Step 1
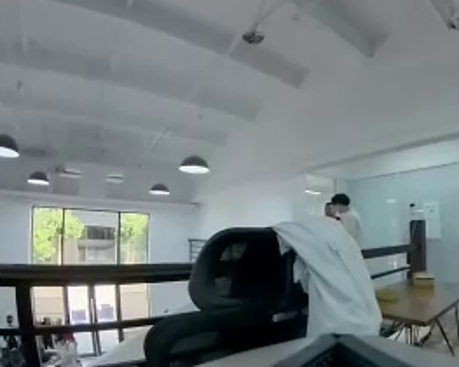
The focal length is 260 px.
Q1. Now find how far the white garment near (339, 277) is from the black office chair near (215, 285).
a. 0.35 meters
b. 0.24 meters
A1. b.

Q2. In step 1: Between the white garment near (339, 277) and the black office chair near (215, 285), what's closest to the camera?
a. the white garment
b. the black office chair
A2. a.

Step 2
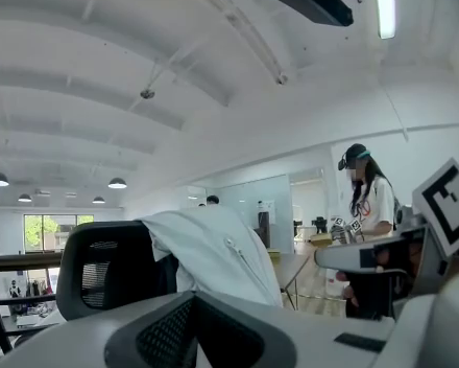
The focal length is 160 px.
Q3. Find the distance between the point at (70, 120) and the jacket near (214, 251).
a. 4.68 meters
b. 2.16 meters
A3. a.

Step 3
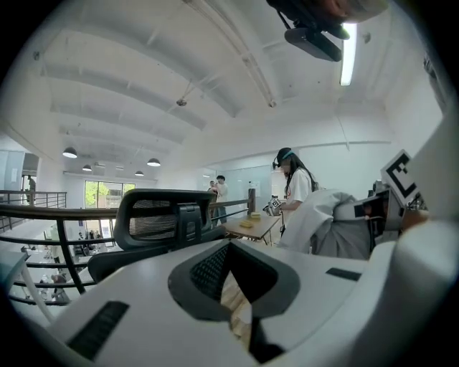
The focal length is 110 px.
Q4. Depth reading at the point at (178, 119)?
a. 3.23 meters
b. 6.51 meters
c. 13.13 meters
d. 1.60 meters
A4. a.

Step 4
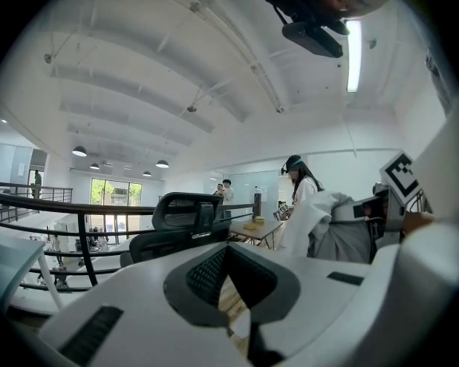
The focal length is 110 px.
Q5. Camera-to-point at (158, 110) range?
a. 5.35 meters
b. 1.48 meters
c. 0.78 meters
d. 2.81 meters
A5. d.

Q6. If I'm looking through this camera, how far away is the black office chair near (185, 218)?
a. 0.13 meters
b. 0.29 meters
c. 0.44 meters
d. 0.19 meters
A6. c.

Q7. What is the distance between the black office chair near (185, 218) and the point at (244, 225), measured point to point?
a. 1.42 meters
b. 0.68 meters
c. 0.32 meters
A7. a.

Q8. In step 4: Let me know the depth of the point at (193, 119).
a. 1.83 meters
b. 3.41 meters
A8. b.

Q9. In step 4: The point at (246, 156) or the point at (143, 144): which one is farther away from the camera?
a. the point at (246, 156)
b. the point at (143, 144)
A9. b.

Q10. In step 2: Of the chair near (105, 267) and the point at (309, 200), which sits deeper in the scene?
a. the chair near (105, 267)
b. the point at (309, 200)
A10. b.

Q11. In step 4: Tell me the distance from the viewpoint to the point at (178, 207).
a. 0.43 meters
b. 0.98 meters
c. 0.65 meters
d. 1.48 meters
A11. a.

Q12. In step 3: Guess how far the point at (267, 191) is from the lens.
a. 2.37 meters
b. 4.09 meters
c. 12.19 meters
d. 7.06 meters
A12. b.

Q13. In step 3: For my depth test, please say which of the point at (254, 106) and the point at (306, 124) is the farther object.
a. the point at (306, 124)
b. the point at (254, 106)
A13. b.

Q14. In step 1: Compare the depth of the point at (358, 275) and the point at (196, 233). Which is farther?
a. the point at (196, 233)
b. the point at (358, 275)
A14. a.

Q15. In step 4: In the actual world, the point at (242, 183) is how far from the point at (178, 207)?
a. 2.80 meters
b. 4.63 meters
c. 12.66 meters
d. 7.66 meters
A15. b.

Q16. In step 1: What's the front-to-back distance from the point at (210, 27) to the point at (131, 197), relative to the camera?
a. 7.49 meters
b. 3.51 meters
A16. b.

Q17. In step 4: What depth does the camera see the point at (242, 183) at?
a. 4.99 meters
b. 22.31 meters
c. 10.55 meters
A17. a.

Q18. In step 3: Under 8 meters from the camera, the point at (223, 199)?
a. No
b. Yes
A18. b.

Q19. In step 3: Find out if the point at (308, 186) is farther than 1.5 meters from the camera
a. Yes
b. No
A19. b.

